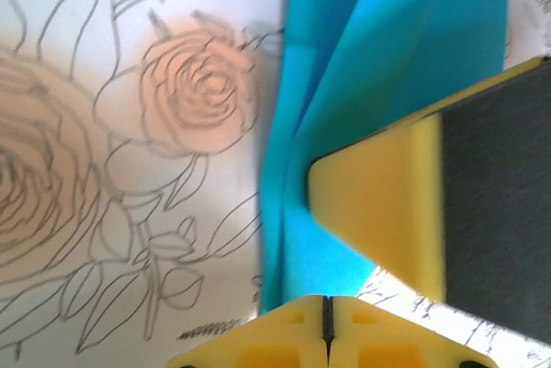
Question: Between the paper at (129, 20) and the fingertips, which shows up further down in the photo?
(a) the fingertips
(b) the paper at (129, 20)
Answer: a

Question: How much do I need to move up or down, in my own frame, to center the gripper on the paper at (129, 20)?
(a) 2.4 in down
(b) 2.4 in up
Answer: b

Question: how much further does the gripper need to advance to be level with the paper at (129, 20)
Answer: 0.6 in.

